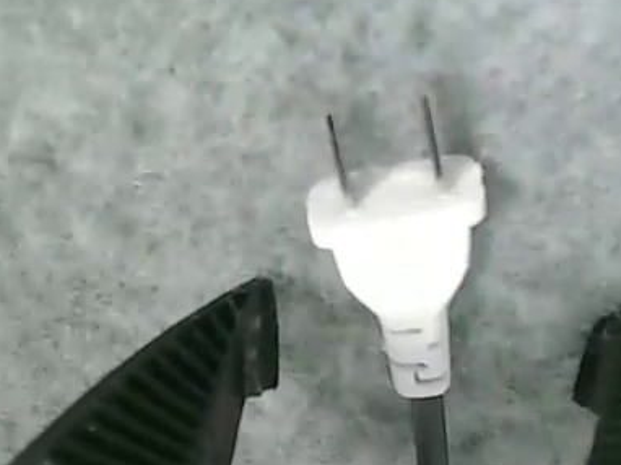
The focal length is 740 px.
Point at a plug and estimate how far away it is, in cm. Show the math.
Location: (394, 225)
Edge pixels: (310, 226), (469, 259)
Apparent size = √((469 - 310)² + (259 - 226)²) = 162 px
Physical size ≈ 2.8 cm
Distance from the camera = focal length × physical size / apparent size = 740 × 2.8 / 162 = 12.8 cm
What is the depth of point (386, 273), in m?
0.128
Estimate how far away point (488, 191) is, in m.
0.130
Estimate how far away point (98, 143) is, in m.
0.129
